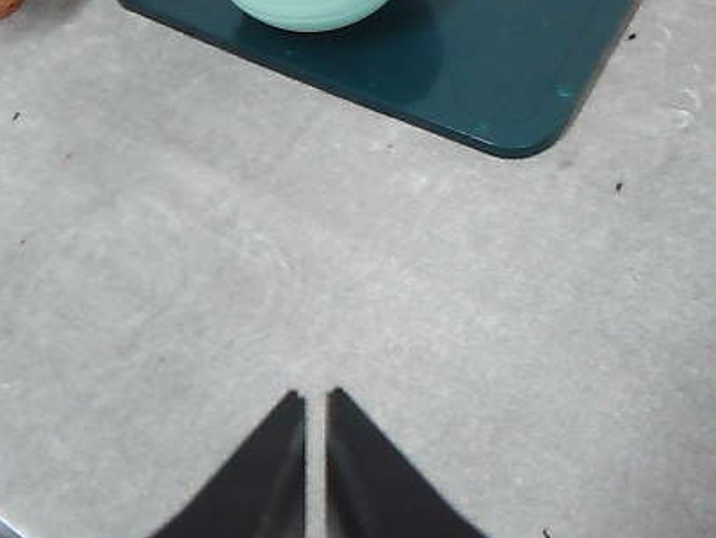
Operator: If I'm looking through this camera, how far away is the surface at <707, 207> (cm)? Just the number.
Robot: 35.1
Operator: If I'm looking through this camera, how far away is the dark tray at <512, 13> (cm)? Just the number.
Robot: 40.1
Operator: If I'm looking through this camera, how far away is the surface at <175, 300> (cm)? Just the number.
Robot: 35.6
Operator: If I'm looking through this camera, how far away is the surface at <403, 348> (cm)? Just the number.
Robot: 33.7
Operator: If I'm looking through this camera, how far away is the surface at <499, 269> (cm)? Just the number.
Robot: 34.8
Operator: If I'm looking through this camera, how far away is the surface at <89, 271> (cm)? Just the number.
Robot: 36.6
